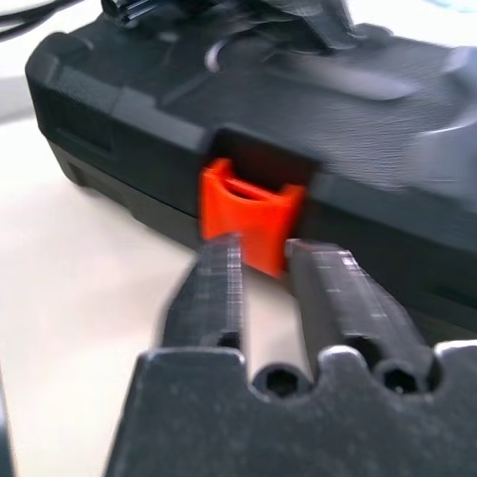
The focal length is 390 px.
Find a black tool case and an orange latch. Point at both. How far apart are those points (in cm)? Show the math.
Black tool case: at (429, 171), depth ~ 11.4 cm
Orange latch: at (234, 206), depth ~ 12.5 cm
Gap in the image plane ~ 5.8 cm
Depth gap = 12.5 - 11.4 = 1.1 cm
Distance = sqrt(gap in the image plane**2 + depth gap**2) = sqrt(5.8**2 + 1.1**2) = 5.9 cm
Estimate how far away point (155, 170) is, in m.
0.138
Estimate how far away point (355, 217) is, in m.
0.111
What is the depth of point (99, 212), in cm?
18.0
